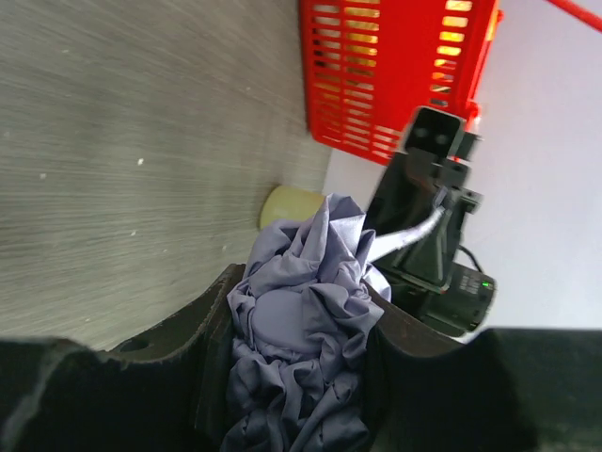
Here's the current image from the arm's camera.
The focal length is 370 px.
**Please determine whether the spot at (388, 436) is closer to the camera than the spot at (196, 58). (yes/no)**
yes

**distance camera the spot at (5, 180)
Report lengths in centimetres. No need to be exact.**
21 cm

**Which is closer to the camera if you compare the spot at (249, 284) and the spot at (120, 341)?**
the spot at (249, 284)

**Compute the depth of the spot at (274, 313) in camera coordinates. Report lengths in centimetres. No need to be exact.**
10 cm

